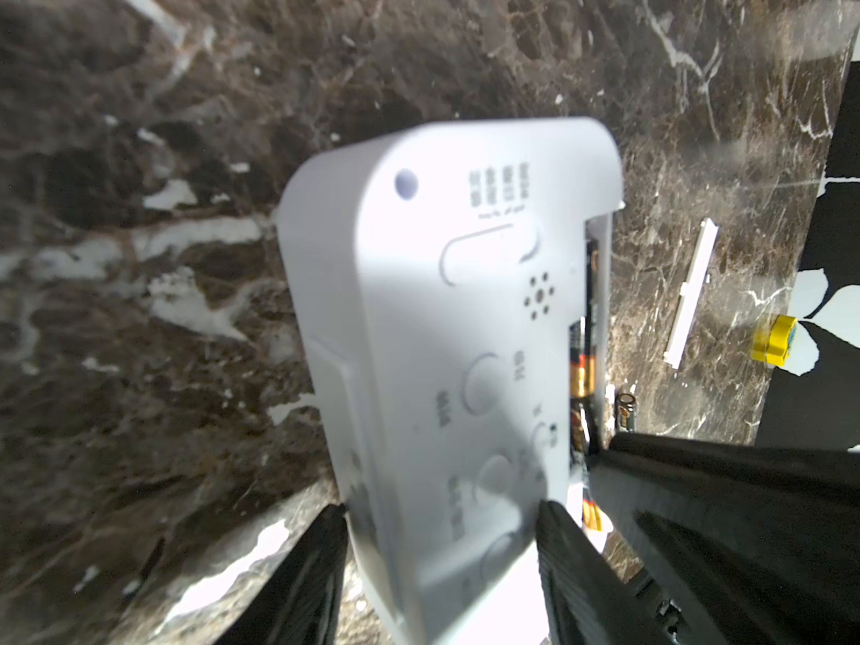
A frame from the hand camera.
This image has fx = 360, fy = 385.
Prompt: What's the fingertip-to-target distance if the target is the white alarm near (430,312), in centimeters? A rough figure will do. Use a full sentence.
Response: Distance from the claw tips to the white alarm near (430,312) is estimated at 6 cm.

